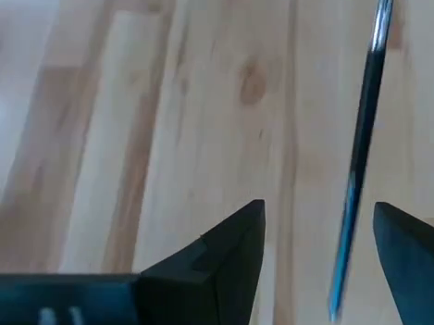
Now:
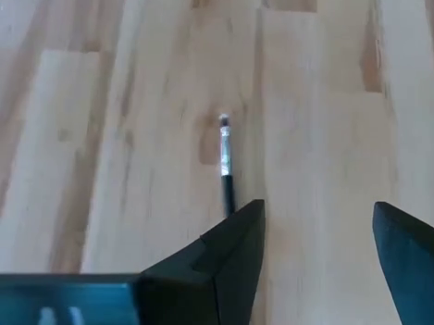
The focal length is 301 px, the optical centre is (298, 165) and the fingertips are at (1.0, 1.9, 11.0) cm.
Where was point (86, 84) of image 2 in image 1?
[149, 39]
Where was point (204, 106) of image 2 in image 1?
[245, 58]
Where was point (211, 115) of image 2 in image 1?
[251, 65]
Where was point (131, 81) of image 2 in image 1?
[186, 38]
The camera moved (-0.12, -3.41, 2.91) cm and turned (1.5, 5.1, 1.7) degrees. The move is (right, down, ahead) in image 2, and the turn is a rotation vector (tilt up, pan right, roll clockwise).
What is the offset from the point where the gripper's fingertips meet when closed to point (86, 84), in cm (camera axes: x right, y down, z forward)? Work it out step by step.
Match in image 1: (149, 39)
Lens distortion: small
With the camera's turn undone = (149, 39) rotated by (-1.5, -5.1, -1.7) degrees = (112, 47)
Parallax in y = 47 − 84 = -37 px
Pixels from centre = 47 − 165 = -118 px
Depth = (focal length × move down − pixels from centre × move ahead) ÷ parallax = (301 × (-3.41) − (-118) × 2.91) ÷ (-37) = (-1026.41 − (-343.38)) ÷ (-37) = -683.03 ÷ (-37) = 18.5 cm
Right of the camera ≈ -13.2 cm
Down from the camera ≈ -5.1 cm
From the fingertips = (right, down, depth) − fingertips = (-13.2, -5.1, 18.5) − (1.0, 1.9, 11.0) = (-14.2, -7.0, 7.5) cm
Between the fingers? no
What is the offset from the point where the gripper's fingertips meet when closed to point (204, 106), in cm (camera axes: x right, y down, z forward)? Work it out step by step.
Match in image 1: (245, 58)
Lens distortion: small
With the camera's turn undone = (245, 58) rotated by (-1.5, -5.1, -1.7) degrees = (214, 67)
Parallax in y = 67 − 106 = -39 px
Pixels from centre = 67 − 165 = -98 px
Depth = (focal length × move down − pixels from centre × move ahead) ÷ parallax = (301 × (-3.41) − (-98) × 2.91) ÷ (-39) = (-1026.41 − (-285.18)) ÷ (-39) = -741.23 ÷ (-39) = 19.0 cm
Right of the camera = (x − centre x) × depth ÷ focal length = (204 − 298) × 19.0 ÷ 301 = -5.9 cm
Down from the camera = (y − centre y) × depth ÷ focal length = (106 − 165) × 19.0 ÷ 301 = -3.7 cm
From the fingertips = (right, down, depth) − fingertips = (-5.9, -3.7, 19.0) − (1.0, 1.9, 11.0) = (-6.9, -5.6, 8.0) cm
Between the fingers? no
